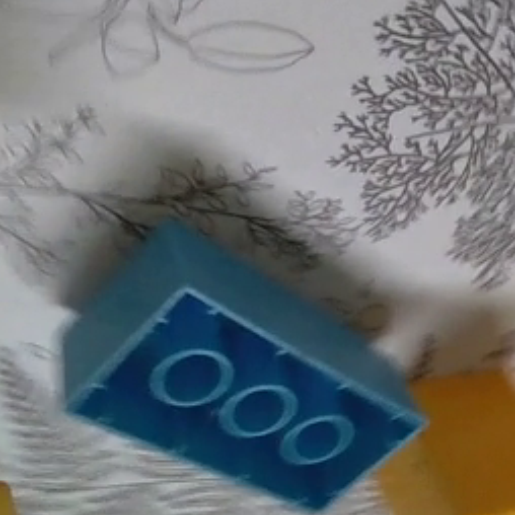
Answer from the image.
I'm curious how wide the blue lego is. Give it in metres. Just the number. Answer: 0.035
What distance separates the orange-yellow brick @ 487,499 from the camera (metres)? Just the number. Answer: 0.158
Using depth, how far is the blue lego @ 193,357 from the orange-yellow brick @ 487,499 (metres)? Just the number. Answer: 0.068
